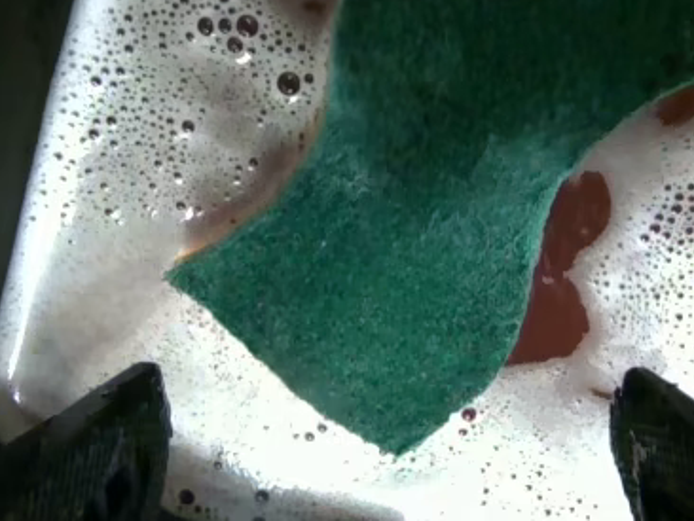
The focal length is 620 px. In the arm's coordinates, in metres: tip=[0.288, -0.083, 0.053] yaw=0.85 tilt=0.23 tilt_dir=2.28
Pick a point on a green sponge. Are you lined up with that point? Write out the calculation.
Green sponge: at (482, 124)
Going straight down, the gripper lands at: (382, 311)
Gap right in the image ~ 0.018 m
Gap up in the image ~ 0.039 m
Image right, in the arm's axes = (cos(yaw), sin(yaw)) = (cos(0.85), sin(0.85)) = (0.660, 0.751)
Image up, in the arm's axes = (-sin(yaw), cos(yaw)) = (-0.751, 0.660)
Move = gap right * image right + gap up * image up = 0.018 * (0.660, 0.751) + 0.039 * (-0.751, 0.660) = (-0.017, 0.039) m
Goal = tip + move = (0.288, -0.083) + (-0.017, 0.039) = (0.271, -0.044) m
Distance to move = sqrt((-0.017)**2 + 0.039**2) = 0.043 m
Lined up (within 0.02 m)? 0.043 >= 0.02, so no
